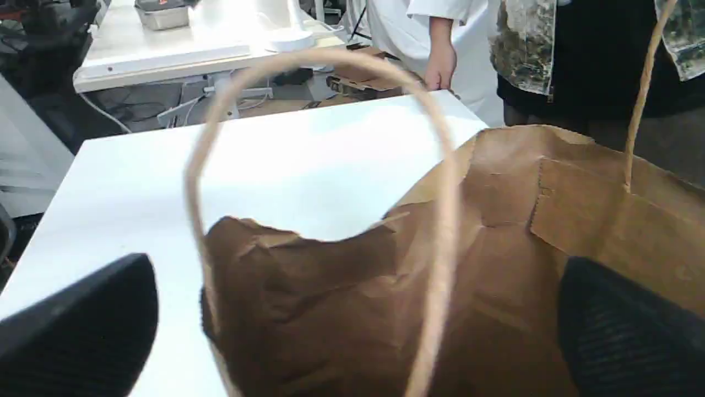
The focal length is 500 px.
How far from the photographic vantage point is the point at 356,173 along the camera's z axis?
764 millimetres

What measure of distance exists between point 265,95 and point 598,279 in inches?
117.13

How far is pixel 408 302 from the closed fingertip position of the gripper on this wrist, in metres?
0.151

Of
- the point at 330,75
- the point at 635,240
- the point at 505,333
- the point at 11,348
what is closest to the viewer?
the point at 11,348

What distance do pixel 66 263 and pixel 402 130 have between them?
0.545 m

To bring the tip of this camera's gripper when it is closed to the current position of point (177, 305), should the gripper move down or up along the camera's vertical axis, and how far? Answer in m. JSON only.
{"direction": "down", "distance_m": 0.115}

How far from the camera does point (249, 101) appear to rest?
2.913 metres

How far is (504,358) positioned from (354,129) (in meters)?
0.630

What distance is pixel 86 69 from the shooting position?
4.212 ft

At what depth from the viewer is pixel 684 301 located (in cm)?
22.0

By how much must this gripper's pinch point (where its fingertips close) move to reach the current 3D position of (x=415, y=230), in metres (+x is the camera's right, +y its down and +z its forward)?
(0.029, 0.002, 0.136)

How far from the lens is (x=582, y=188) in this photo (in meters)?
0.255

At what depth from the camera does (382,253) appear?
9.82 inches

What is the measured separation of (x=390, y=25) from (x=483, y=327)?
2572mm

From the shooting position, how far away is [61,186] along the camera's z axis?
0.779 metres

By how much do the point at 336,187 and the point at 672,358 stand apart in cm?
65.5

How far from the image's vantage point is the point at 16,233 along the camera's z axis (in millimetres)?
1444

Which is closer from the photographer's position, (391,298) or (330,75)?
(391,298)

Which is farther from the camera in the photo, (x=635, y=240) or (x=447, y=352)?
(x=447, y=352)

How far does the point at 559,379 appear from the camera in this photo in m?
0.298

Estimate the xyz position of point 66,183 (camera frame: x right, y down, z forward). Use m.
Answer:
(-0.452, 0.022, 0.785)

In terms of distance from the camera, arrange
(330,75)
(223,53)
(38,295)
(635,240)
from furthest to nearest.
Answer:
(330,75) > (223,53) > (38,295) > (635,240)

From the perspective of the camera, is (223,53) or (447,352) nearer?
(447,352)

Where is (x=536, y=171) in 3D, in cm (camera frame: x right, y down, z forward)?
(9.6, 0.1, 27.1)

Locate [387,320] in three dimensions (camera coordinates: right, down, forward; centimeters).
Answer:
(1.5, 7.8, 26.0)

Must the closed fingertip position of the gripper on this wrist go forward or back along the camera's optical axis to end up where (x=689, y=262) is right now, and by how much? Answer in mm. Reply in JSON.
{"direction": "forward", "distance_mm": 97}
